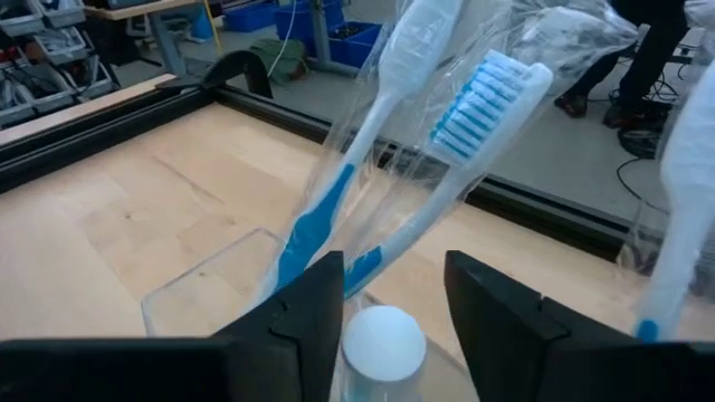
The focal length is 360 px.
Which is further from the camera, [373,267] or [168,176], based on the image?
[168,176]

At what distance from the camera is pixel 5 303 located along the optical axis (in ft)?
0.785

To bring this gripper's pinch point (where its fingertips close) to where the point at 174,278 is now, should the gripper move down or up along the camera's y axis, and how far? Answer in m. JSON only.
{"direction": "down", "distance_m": 0.033}

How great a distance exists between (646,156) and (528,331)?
2118 millimetres

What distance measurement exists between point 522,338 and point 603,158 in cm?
203.7

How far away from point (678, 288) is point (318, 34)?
10.001ft

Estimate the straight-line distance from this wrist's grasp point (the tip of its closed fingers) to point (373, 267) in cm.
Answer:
1.0

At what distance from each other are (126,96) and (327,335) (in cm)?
56.2

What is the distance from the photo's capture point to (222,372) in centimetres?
3.5

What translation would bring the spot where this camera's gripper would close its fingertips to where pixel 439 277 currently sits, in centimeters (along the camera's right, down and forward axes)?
(4.0, 2.8, 11.6)

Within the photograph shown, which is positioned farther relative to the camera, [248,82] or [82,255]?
[248,82]

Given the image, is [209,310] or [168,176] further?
[168,176]

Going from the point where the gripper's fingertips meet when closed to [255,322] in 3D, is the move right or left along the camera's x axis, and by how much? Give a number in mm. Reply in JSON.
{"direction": "left", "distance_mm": 29}

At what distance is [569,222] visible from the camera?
22.8cm

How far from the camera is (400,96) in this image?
92mm

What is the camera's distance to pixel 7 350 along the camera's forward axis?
3.4cm

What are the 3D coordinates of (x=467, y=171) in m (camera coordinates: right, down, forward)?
(0.027, -0.008, 0.091)

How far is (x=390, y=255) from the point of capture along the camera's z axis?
11.4 cm

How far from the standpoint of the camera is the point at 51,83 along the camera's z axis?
156.1 centimetres

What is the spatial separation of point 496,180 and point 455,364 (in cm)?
13.9

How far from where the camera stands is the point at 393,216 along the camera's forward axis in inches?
4.22

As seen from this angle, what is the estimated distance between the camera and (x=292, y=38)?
288.6 cm

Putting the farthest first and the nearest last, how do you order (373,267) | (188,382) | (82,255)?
(82,255), (373,267), (188,382)

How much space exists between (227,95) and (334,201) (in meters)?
0.397

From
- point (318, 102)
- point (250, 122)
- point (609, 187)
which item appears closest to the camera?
point (250, 122)

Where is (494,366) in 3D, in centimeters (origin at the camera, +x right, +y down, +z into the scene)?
(2.8, 3.5, 7.5)

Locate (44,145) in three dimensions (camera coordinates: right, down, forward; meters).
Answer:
(-0.351, -0.063, 0.396)
